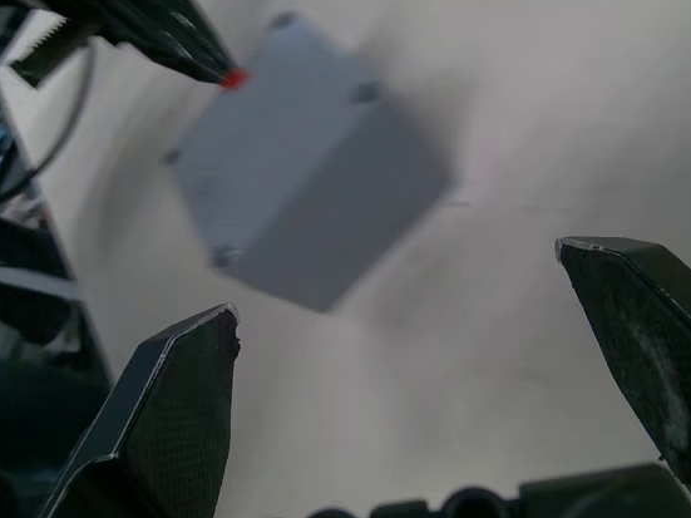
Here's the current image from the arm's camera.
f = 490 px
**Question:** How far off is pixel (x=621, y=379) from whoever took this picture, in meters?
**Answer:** ~0.085 m

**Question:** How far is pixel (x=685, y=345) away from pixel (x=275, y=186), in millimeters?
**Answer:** ~108 mm

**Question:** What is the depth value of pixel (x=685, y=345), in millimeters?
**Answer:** ~64 mm

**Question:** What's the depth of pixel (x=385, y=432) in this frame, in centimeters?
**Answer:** ~15.2 cm

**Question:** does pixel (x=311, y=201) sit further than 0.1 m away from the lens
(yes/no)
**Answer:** yes

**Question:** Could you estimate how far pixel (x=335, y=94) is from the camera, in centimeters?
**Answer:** ~14.3 cm

